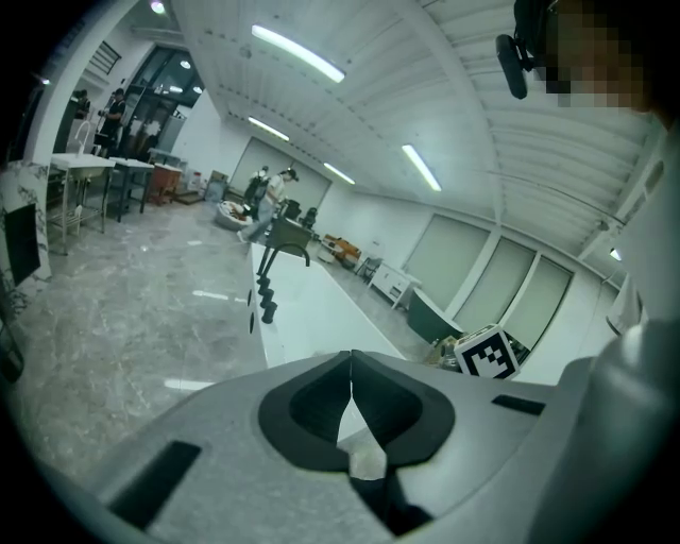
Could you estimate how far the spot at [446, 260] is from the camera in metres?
approximately 3.3 m

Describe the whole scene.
This is a wide, tilted view of a bright indoor room with a grey marble-look floor, white walls and long ceiling lights. A gripper fills the foreground, with a white basin or counter with a black faucet just beyond it. Several people are farther back, among tables and assorted items.

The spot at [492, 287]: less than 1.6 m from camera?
no

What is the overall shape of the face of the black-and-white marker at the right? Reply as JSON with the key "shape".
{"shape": "square"}

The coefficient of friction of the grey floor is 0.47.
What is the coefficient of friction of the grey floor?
The grey floor's coefficient of friction is 0.47.

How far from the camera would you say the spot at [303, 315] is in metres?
approximately 1.5 m

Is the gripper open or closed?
The gripper looks closed, with its tips meeting.

